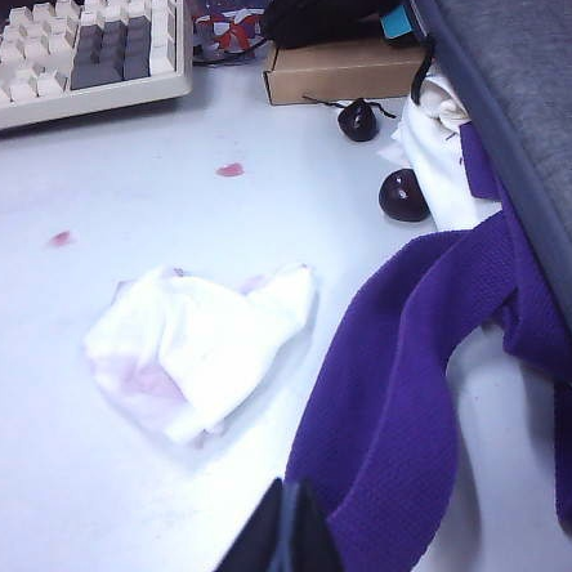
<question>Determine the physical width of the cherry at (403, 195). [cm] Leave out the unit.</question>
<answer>2.5</answer>
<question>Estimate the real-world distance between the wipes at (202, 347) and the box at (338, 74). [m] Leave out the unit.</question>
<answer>0.255</answer>
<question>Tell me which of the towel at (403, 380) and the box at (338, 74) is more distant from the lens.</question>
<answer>box</answer>
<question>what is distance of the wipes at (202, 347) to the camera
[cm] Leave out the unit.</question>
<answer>27.8</answer>
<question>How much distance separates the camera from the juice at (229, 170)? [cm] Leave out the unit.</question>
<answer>39.7</answer>
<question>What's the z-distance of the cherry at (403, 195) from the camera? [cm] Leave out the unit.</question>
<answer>32.8</answer>
